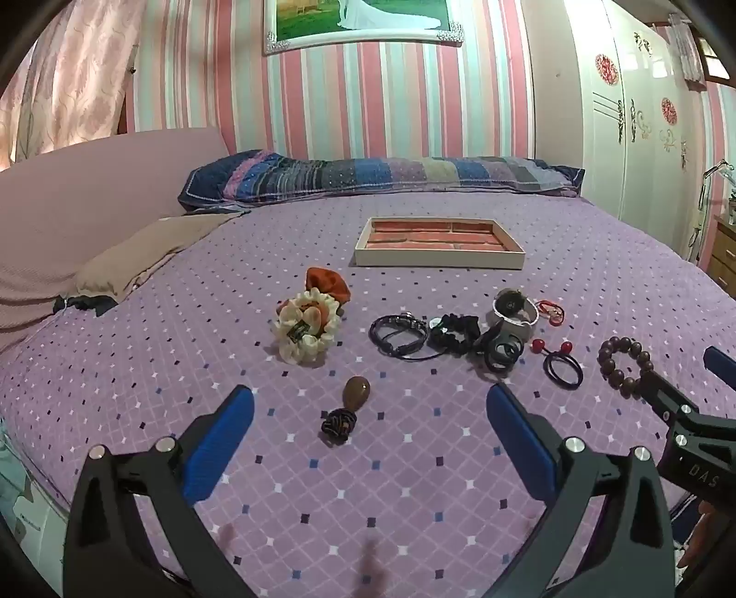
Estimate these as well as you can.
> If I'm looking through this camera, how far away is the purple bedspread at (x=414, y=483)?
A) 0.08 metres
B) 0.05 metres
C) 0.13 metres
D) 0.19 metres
D
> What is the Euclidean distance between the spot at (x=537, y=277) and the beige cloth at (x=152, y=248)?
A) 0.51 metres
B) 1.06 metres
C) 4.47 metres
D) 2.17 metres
B
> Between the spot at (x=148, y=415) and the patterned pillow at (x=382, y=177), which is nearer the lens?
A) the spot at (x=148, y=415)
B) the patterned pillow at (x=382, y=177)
A
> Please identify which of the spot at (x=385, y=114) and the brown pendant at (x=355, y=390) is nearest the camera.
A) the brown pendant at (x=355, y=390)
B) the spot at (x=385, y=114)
A
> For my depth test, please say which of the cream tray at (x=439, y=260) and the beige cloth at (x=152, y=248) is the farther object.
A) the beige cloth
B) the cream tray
A
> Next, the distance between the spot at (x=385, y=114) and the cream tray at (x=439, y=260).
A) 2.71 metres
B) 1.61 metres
B
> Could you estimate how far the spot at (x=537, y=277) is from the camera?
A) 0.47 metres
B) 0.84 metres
A
